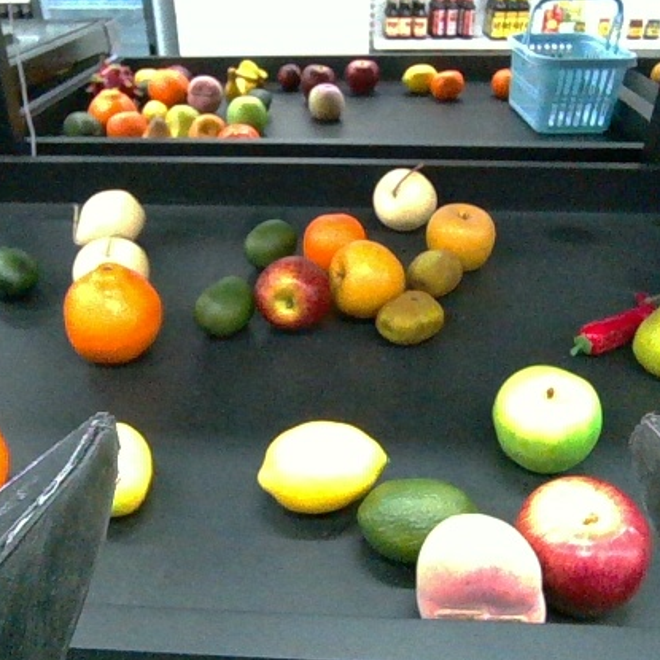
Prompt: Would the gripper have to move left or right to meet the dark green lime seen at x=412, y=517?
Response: right

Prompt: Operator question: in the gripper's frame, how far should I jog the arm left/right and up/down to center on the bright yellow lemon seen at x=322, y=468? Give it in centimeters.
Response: 0.6cm to the left, 28.7cm down

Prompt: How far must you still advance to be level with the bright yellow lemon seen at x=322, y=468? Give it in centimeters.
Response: 27.9cm

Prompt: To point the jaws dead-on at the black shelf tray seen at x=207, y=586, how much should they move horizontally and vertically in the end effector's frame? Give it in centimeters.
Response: 8.8cm to the left, 33.7cm down

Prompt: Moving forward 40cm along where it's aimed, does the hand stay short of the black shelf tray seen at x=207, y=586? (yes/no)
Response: no

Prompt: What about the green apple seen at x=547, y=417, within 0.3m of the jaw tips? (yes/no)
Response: no

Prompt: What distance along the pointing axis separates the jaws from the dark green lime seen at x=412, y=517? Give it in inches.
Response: 9.0in

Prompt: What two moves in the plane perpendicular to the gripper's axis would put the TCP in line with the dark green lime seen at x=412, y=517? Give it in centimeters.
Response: 5.7cm to the right, 28.4cm down

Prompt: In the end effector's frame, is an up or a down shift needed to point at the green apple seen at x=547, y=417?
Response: down

